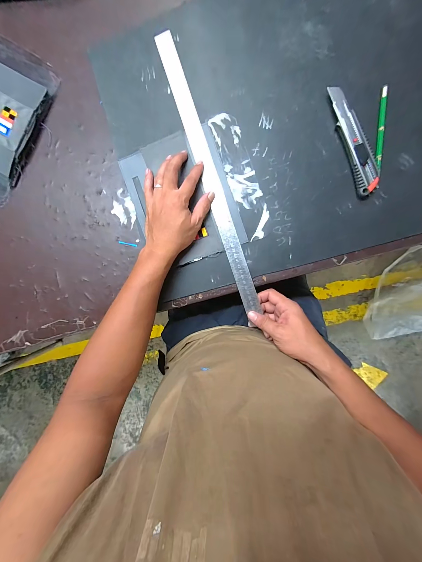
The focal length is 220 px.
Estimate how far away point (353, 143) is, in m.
0.34
